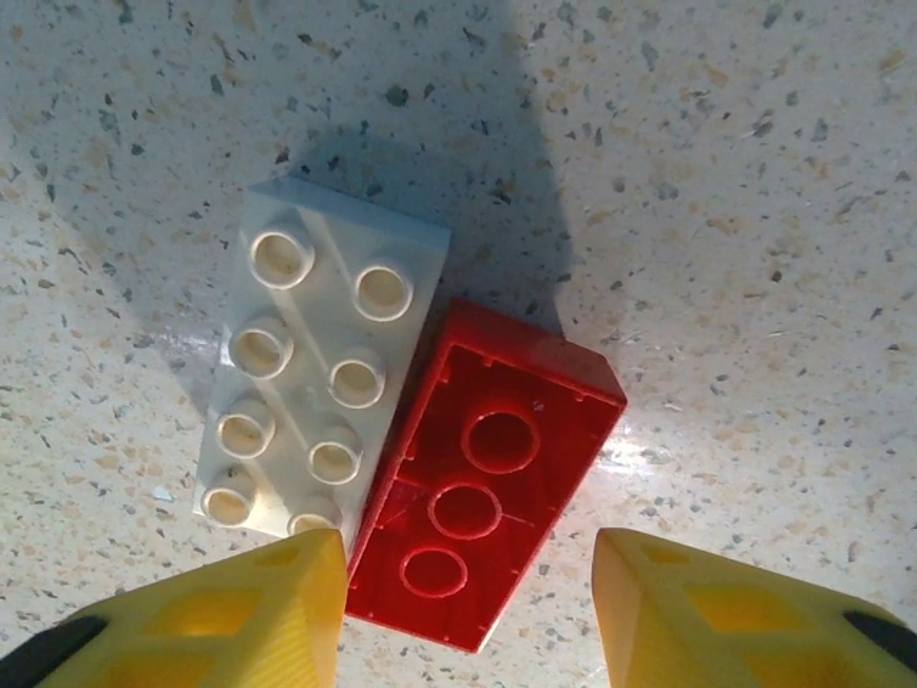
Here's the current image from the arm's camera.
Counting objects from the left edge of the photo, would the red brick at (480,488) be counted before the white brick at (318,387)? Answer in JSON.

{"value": "no"}

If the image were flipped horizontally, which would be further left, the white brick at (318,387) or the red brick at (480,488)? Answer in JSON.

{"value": "the red brick"}

